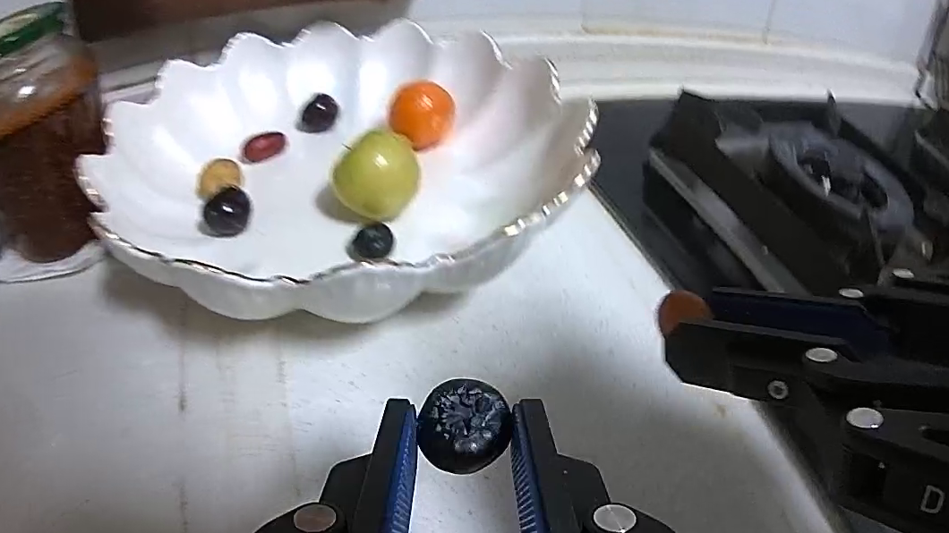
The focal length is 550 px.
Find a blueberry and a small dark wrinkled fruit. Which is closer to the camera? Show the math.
Blueberry: at (371, 242), depth ~ 27.5 cm
Small dark wrinkled fruit: at (466, 424), depth ~ 11.8 cm
Comparison: 11.8 < 27.5
Closer: small dark wrinkled fruit
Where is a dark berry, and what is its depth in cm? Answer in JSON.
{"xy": [317, 117], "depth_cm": 36.7}
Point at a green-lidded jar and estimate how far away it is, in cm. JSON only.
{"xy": [23, 113], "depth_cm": 21.4}
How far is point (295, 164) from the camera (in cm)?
34.7
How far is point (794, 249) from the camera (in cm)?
26.2
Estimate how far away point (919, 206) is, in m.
0.308
